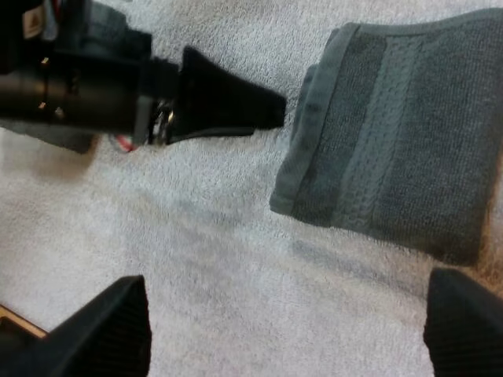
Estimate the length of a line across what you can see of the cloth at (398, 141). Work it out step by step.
Physical span ≈ 15.2 cm
Endpoints: (372, 236), (432, 23)
Apparent span = √((432 − 372)² + (236 − 23)²) = 221 px
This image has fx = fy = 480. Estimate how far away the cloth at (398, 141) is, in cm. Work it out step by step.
Depth = focal length × physical span ÷ apparent span = 480 × 15.2 ÷ 221 = 33.0 cm
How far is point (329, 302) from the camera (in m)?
0.36
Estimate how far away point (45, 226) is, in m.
0.51
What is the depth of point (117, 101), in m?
0.28
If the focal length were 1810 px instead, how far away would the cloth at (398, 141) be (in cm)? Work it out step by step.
Depth = focal length × physical span ÷ apparent span = 1810 × 15.2 ÷ 221 = 124.5 cm
